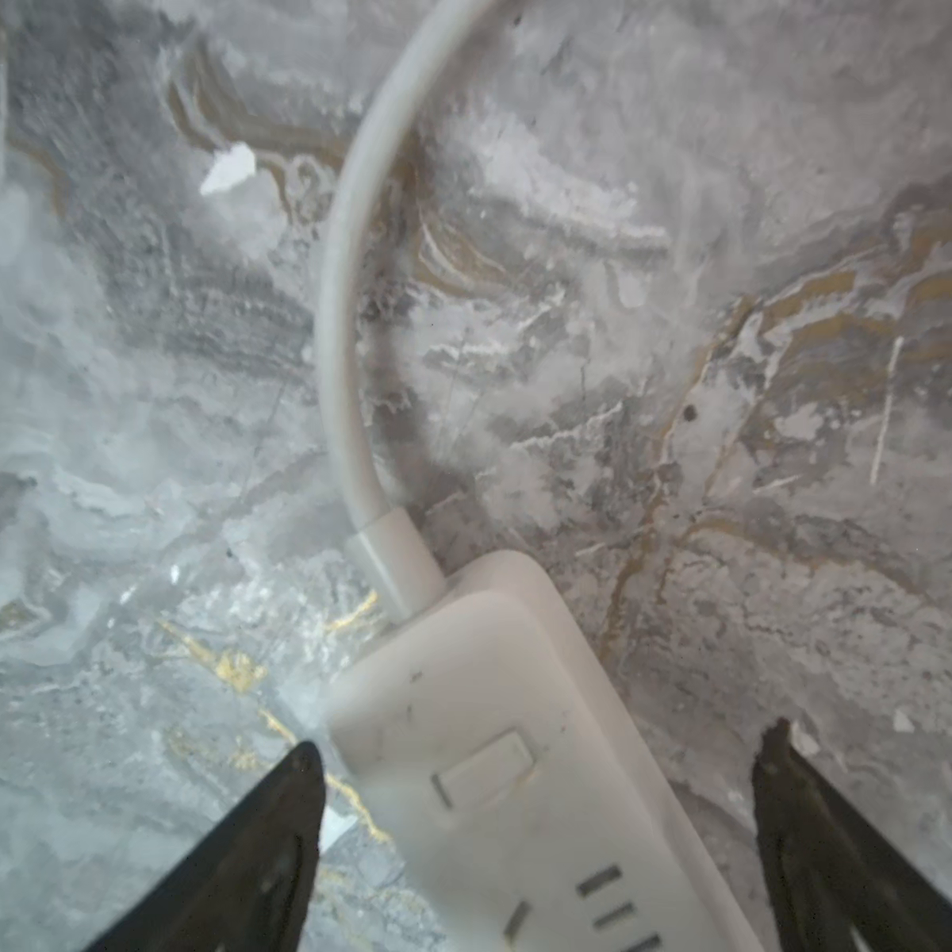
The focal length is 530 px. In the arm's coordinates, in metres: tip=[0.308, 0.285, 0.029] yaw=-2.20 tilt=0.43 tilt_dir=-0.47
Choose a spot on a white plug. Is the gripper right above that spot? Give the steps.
White plug: pixel (513, 785)
Going straight down, the gripper lands at: (547, 772)
Error right in the image ≈ -0.005 m
Error up in the image ≈ 0.004 m
Image right, in the arm's axes = (cos(yaw), sin(yaw)) = (cos(-2.20), sin(-2.20)) = (-0.589, -0.808)
Image up, in the arm's axes = (-sin(yaw), cos(yaw)) = (0.808, -0.589)
Move = error right × image right + error up × image up = -0.005 × (-0.589, -0.808) + 0.004 × (0.808, -0.589) = (0.006, 0.002) m
New position = tip + move = (0.308, 0.285) + (0.006, 0.002) = (0.314, 0.287) m
Distance to move = √(0.006² + 0.002²) = 0.006 m
Lined up (within 0.02 m)? 0.006 < 0.02, so yes
